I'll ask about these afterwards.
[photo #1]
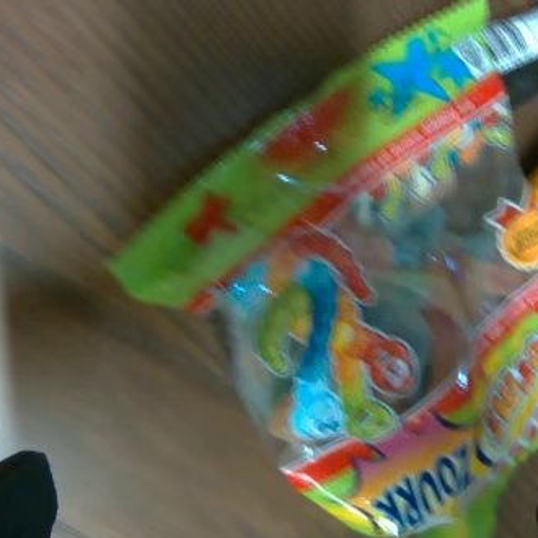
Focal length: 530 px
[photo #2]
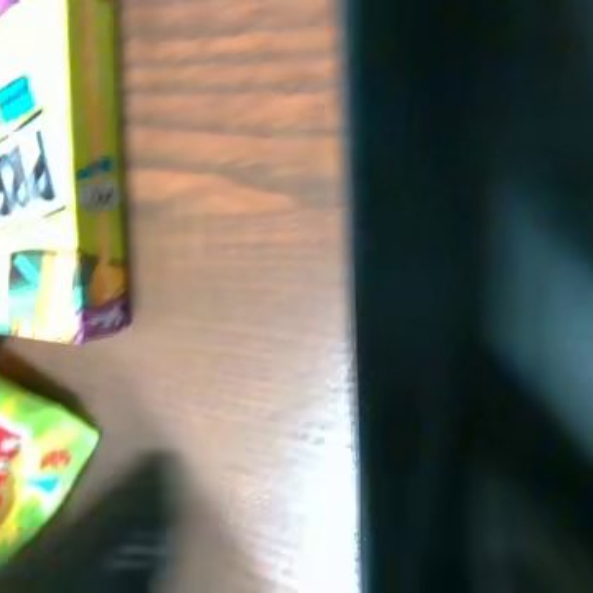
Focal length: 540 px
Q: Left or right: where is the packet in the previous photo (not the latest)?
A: Right.
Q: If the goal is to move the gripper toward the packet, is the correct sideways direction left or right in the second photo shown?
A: Left.
